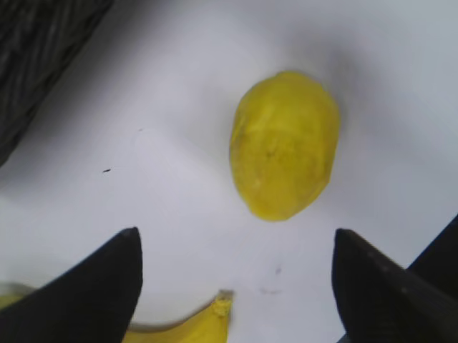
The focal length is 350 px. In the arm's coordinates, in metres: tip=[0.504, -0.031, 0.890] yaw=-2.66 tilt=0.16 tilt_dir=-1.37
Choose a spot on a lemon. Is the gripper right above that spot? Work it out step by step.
Lemon: pixel (285, 131)
Going straight down, the gripper lands at: (226, 176)
Gap right in the image ≈ 0.024 m
Gap up in the image ≈ 0.036 m
Image right, in the arm's axes = (cos(yaw), sin(yaw)) = (cos(-2.66), sin(-2.66)) = (-0.886, -0.463)
Image up, in the arm's axes = (-sin(yaw), cos(yaw)) = (0.463, -0.886)
Move = gap right × image right + gap up × image up = 0.024 × (-0.886, -0.463) + 0.036 × (0.463, -0.886) = (-0.005, -0.043) m
New position = tip + move = (0.504, -0.031) + (-0.005, -0.043) = (0.499, -0.074) m
Distance to move = √((-0.005)² + (-0.043)²) = 0.043 m
Lined up (within 0.02 m)? 0.043 ≥ 0.02, so no
